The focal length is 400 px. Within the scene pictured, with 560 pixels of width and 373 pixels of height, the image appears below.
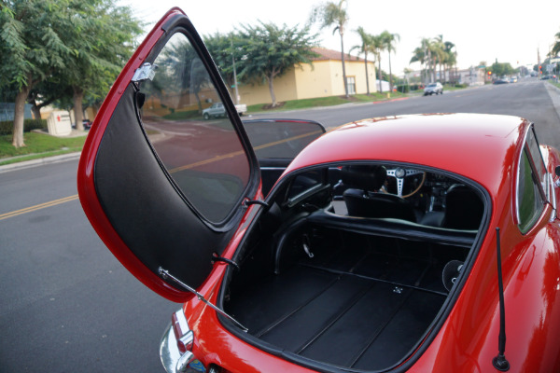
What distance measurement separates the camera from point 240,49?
3772cm

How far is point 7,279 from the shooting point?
4.38 m

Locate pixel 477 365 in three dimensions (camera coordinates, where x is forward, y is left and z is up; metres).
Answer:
(1.34, -0.67, -0.61)

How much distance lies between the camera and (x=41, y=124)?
23594 mm

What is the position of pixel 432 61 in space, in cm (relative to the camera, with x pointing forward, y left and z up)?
(7662, -2955, 2431)

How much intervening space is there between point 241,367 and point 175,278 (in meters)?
0.47

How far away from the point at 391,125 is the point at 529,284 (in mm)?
1198

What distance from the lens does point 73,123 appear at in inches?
1921

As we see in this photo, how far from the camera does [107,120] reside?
1.48 meters

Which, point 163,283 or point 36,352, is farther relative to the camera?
point 36,352

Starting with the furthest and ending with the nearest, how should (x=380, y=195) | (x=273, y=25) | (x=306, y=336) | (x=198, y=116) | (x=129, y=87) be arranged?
(x=273, y=25) → (x=380, y=195) → (x=198, y=116) → (x=306, y=336) → (x=129, y=87)

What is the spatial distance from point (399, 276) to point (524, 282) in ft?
2.66

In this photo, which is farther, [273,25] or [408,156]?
[273,25]

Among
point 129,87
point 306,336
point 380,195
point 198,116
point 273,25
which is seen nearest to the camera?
point 129,87

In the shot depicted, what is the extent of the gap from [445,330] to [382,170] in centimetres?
142

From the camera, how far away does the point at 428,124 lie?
2412 millimetres

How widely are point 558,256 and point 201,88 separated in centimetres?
209

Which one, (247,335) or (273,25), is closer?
(247,335)

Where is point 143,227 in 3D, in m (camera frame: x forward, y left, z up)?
(1.60, 0.55, -0.16)

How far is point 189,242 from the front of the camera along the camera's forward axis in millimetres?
1908

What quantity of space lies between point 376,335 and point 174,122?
149 cm

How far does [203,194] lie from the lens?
2.23 meters

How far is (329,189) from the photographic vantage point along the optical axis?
131 inches
